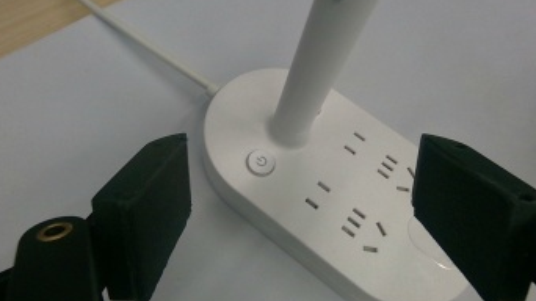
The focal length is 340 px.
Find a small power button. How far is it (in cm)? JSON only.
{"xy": [260, 160], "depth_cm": 19.1}
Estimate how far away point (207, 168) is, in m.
0.201
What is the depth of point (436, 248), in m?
0.186
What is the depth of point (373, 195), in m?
0.195
